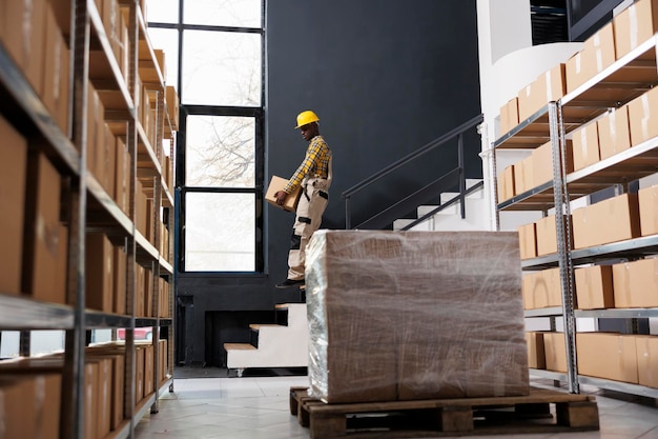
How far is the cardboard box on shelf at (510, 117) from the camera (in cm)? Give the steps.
Edges: (516, 97), (501, 134)
Actual span ≈ 31.2 cm
Span in the image = √((516 − 501)² + (134 − 97)²) = 40 px
Focal length ≈ 700 px
Depth = focal length × actual span / span in the image = 700 × 31.2 / 40 = 546.0 cm
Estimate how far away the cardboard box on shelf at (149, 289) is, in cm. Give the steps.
Edges: (149, 268), (148, 317)
Actual span ≈ 26.8 cm
Span in the image = √((149 − 148)² + (317 − 268)²) = 49 px
Depth = focal length × actual span / span in the image = 700 × 26.8 / 49 = 382.9 cm
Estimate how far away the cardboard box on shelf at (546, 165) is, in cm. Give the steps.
Edges: (570, 139), (534, 186)
Actual span ≈ 40.2 cm
Span in the image = √((570 − 534)² + (186 − 139)²) = 59 px
Depth = focal length × actual span / span in the image = 700 × 40.2 / 59 = 476.9 cm
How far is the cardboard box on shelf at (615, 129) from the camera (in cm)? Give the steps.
Edges: (626, 105), (602, 159)
Actual span ≈ 33.7 cm
Span in the image = √((626 − 602)² + (159 − 105)²) = 59 px
Depth = focal length × actual span / span in the image = 700 × 33.7 / 59 = 399.8 cm
